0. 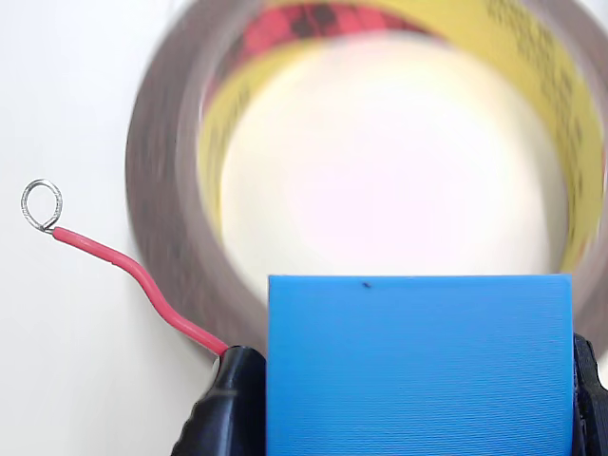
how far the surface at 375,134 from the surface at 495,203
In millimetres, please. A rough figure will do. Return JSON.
{"result_mm": 56}

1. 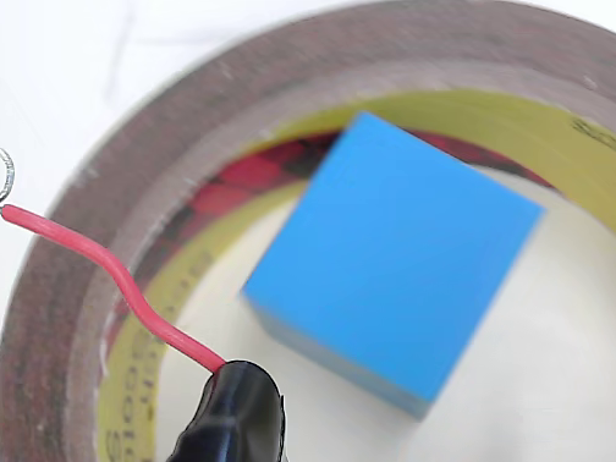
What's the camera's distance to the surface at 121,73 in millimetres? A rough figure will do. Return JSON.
{"result_mm": 252}

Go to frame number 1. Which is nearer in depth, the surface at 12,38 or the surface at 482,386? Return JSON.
{"result": "surface at 482,386"}

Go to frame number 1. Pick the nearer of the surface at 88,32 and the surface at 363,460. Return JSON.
{"result": "surface at 363,460"}

